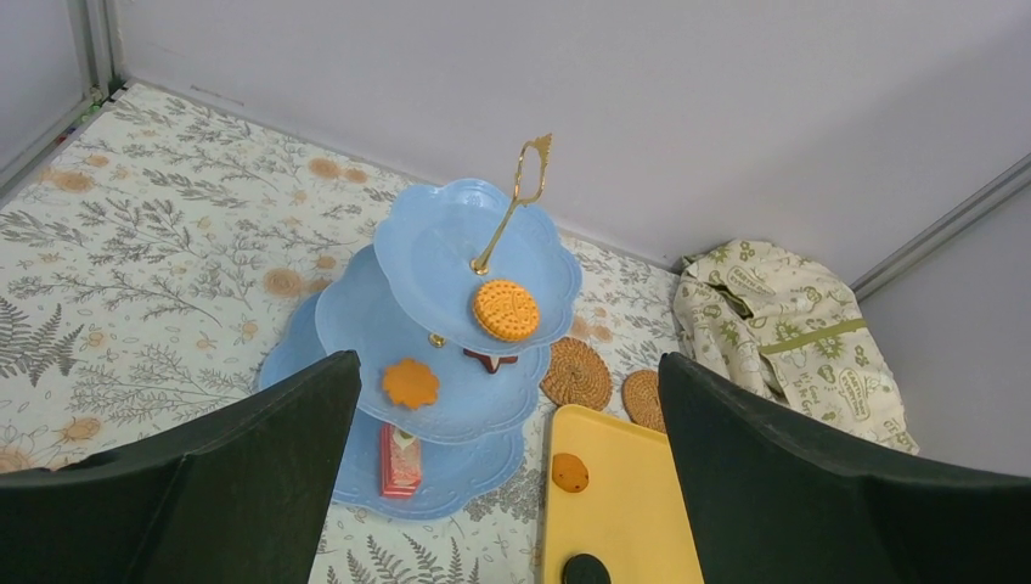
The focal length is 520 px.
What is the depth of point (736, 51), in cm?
63.3
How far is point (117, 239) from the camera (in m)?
0.497
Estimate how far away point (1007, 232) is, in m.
0.761
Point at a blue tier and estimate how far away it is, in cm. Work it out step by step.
Location: (434, 231)
Edges: (382, 222), (571, 310)
Span in pixels = sqrt((571 - 382)^2 + (310 - 222)^2) = 208 px
Real span: about 15.0 cm
Depth = focal length * real span / span in pixels = 520 * 15.0 / 208 = 37.5 cm
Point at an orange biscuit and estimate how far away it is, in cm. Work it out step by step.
Location: (506, 313)
Edges: (482, 286), (531, 335)
Span in pixels = sqrt((531 - 482)^2 + (335 - 286)^2) = 69 px
Real span: about 4.8 cm
Depth = focal length * real span / span in pixels = 520 * 4.8 / 69 = 36.2 cm
